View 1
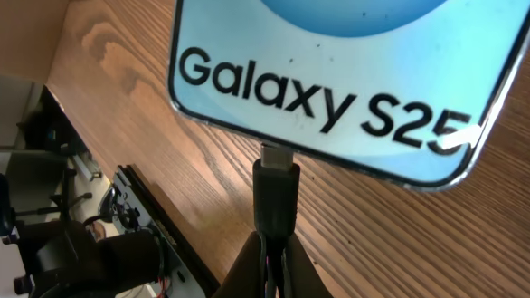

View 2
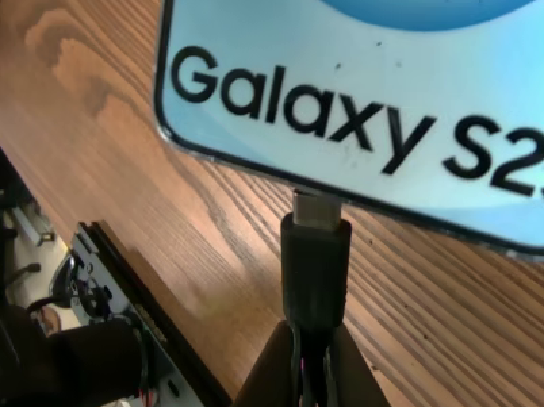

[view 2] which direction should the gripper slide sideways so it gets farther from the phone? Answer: left
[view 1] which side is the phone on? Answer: right
